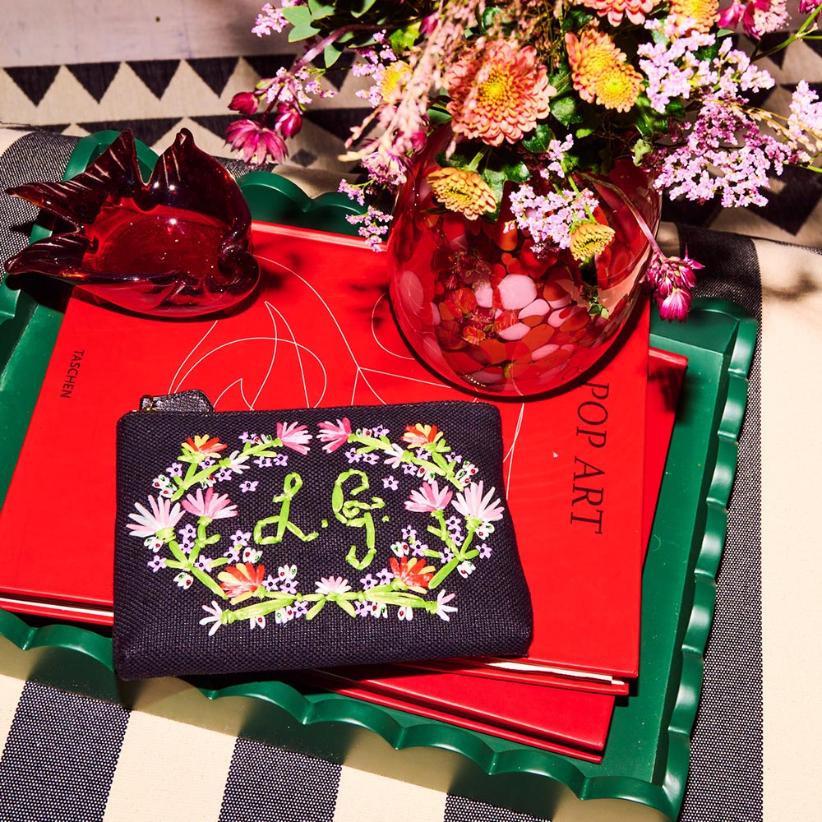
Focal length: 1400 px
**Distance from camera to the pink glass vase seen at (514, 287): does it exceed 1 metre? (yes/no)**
No

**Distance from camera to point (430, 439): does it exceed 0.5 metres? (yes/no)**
Yes

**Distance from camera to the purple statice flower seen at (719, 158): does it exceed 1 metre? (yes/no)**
No

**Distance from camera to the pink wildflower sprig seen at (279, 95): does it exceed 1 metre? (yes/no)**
No

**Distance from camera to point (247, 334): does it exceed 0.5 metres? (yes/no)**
Yes

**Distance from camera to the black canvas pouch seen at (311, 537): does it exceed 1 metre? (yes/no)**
No

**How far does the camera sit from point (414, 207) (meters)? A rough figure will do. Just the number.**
0.70

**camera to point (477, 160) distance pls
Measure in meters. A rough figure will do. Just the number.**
0.62

